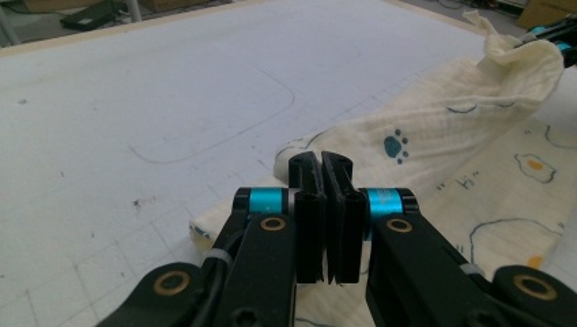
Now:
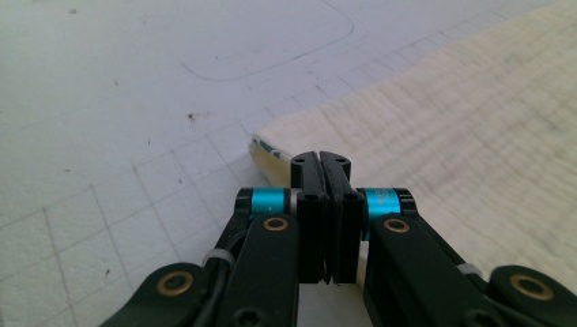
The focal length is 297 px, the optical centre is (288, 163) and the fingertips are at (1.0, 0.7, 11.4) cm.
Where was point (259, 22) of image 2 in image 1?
[206, 99]
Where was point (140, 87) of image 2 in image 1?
[87, 177]
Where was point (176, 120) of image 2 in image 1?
[121, 209]
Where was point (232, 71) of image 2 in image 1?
[179, 152]
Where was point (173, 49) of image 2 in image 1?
[122, 134]
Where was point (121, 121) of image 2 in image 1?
[65, 215]
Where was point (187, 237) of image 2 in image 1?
out of view
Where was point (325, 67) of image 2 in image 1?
[268, 140]
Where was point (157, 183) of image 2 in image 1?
[98, 279]
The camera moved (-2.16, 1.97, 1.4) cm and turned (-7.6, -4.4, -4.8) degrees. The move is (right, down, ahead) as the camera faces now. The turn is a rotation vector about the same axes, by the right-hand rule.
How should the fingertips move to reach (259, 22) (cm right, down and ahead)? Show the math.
Match in image 1: (206, 99)
Lens distortion: small
With the camera's turn undone = (206, 99) rotated by (7.6, 4.4, 4.8) degrees = (235, 52)
Parallax in y = 52 − 22 = 30 px
Pixels from centre = 52 − 163 = -111 px
Depth = (focal length × move down − pixels from centre × move ahead) ÷ parallax = (297 × 1.97 − (-111) × 1.4) ÷ 30 = (585.09 − (-155.4)) ÷ 30 = 740.49 ÷ 30 = 24.7 cm
Right of the camera = (x − centre x) × depth ÷ focal length = (259 − 288) × 24.7 ÷ 297 = -2.4 cm
Down from the camera = (y − centre y) × depth ÷ focal length = (22 − 163) × 24.7 ÷ 297 = -11.7 cm
From the fingertips = (right, down, depth) − fingertips = (-2.4, -11.7, 24.7) − (1.0, 0.7, 11.4) = (-3.4, -12.4, 13.3) cm
Between the fingers? no
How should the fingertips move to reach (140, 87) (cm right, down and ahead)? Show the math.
Match in image 1: (87, 177)
Lens distortion: small
With the camera's turn undone = (87, 177) rotated by (7.6, 4.4, 4.8) degrees = (119, 123)
Parallax in y = 123 − 87 = 36 px
Pixels from centre = 123 − 163 = -40 px
Depth = (focal length × move down − pixels from centre × move ahead) ÷ parallax = (297 × 1.97 − (-40) × 1.4) ÷ 36 = (585.09 − (-56)) ÷ 36 = 641.09 ÷ 36 = 17.8 cm
Right of the camera = (x − centre x) × depth ÷ focal length = (140 − 288) × 17.8 ÷ 297 = -8.9 cm
Down from the camera = (y − centre y) × depth ÷ focal length = (87 − 163) × 17.8 ÷ 297 = -4.6 cm
From the fingertips = (right, down, depth) − fingertips = (-8.9, -4.6, 17.8) − (1.0, 0.7, 11.4) = (-9.9, -5.3, 6.4) cm
Between the fingers? no
